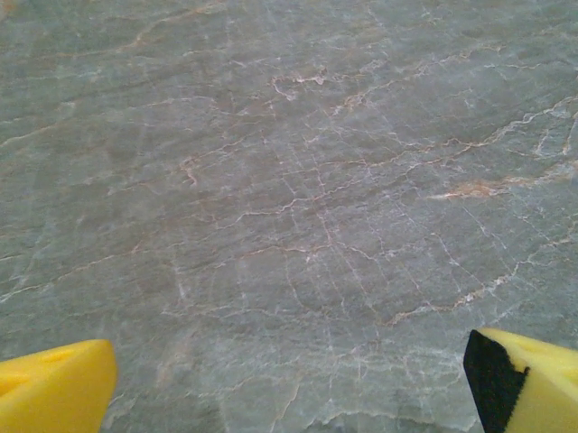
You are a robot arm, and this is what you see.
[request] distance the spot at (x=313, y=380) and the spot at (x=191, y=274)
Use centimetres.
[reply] 7.3
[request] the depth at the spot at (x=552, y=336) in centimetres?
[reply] 14.0
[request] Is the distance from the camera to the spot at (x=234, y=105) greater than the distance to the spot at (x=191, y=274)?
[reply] yes
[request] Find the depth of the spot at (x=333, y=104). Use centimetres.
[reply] 22.7
